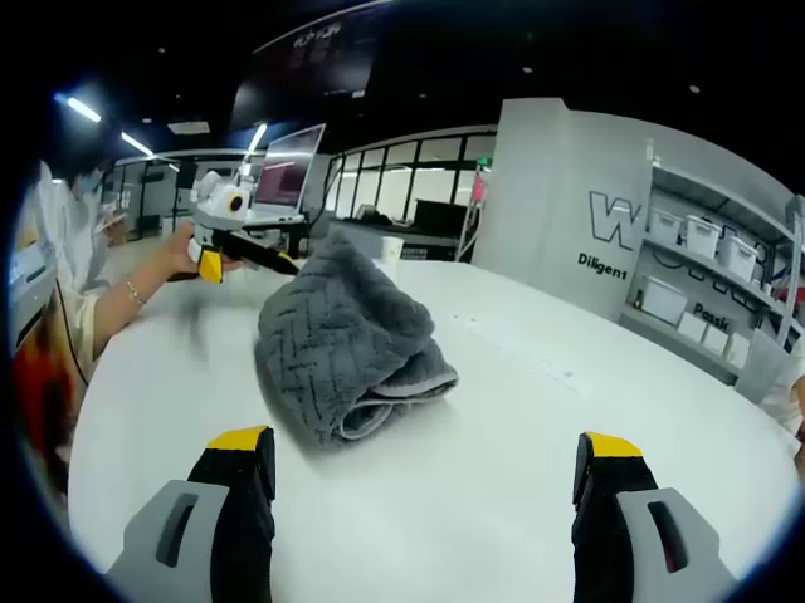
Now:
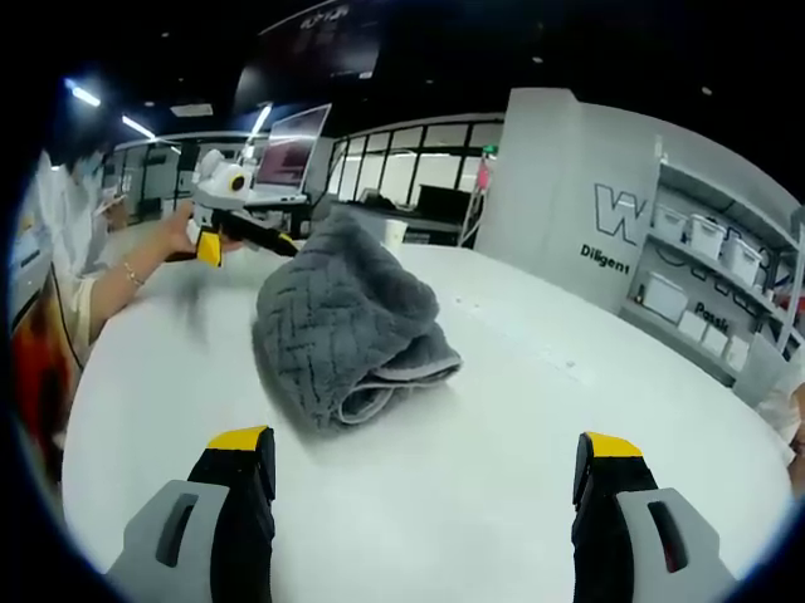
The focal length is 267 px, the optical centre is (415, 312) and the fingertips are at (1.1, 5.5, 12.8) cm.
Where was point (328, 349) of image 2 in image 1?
[328, 369]
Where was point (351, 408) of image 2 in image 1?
[352, 424]
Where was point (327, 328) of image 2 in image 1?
[326, 348]
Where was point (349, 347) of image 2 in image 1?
[348, 366]
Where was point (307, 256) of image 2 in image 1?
[306, 279]
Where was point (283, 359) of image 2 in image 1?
[286, 378]
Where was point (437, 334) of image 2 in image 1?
[433, 351]
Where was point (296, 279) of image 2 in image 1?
[295, 301]
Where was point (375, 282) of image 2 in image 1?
[372, 303]
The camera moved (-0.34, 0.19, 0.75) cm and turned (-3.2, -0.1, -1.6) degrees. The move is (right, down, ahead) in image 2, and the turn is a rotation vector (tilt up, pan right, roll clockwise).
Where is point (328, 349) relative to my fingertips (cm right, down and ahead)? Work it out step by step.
In image 1: (328, 369)
Lens distortion: small
Corrected for the turn = (328, 369) rotated by (3.2, 0.1, 1.6) degrees = (328, 351)
Disparity in y = 351 − 349 = 2 px, too small to triangulate
Estimated depth ≈ 16.5 cm
Right of the camera ≈ -5.6 cm
Down from the camera ≈ 2.4 cm
From the fingertips = (right, down, depth) − fingertips = (-5.6, 2.4, 16.5) − (1.1, 5.5, 12.8) = (-6.7, -3.1, 3.7) cm
Between the fingers? no
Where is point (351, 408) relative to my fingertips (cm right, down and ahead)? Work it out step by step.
In image 1: (352, 424)
Lens distortion: small
Corrected for the turn = (352, 424) rotated by (3.2, 0.1, 1.6) degrees = (351, 405)
Disparity in y = 405 − 408 = -3 px, too small to triangulate
Estimated depth ≈ 18.1 cm
Right of the camera ≈ -4.7 cm
Down from the camera ≈ 7.0 cm
From the fingertips = (right, down, depth) − fingertips = (-4.7, 7.0, 18.1) − (1.1, 5.5, 12.8) = (-5.8, 1.5, 5.3) cm
Between the fingers? no
